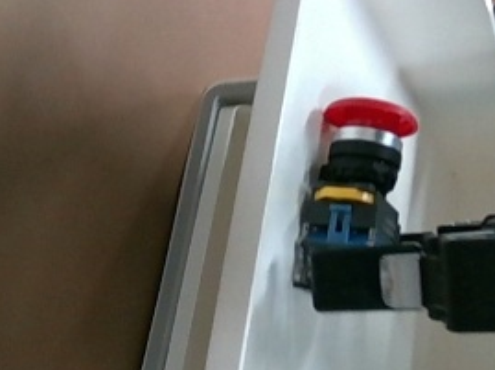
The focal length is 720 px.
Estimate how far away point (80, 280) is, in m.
0.376
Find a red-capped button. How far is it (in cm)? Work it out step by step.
Location: (357, 109)
Edge pixels: (326, 107), (415, 122)
Apparent size = √((415 − 326)² + (122 − 107)²) = 90 px
Real size ≈ 3.6 cm
Distance from the camera = focal length × real size ÷ apparent size = 720 × 3.6 ÷ 90 = 28.8 cm
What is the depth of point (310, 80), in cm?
28.9
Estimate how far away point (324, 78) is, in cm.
30.3
